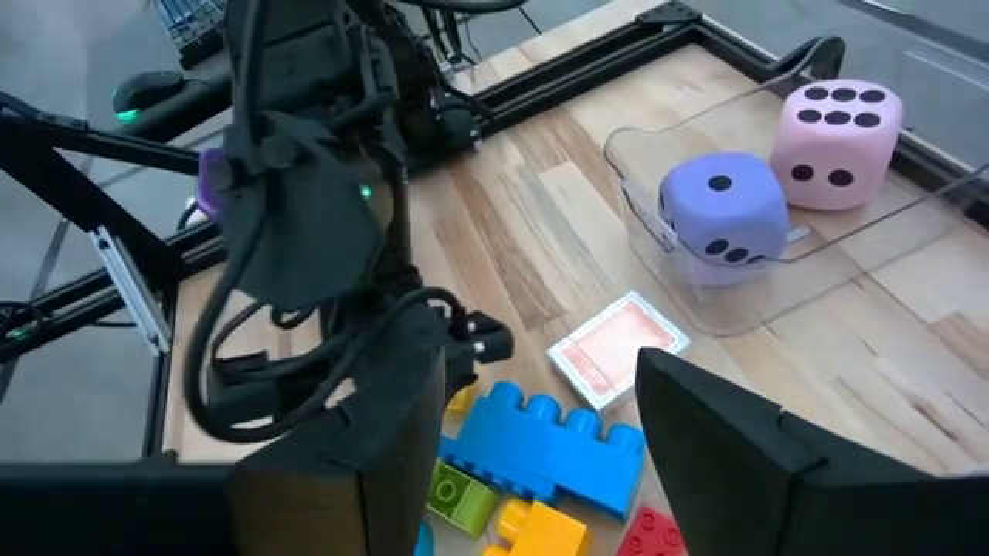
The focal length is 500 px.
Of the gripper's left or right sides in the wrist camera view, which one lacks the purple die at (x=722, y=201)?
left
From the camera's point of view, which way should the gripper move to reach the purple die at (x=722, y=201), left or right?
right
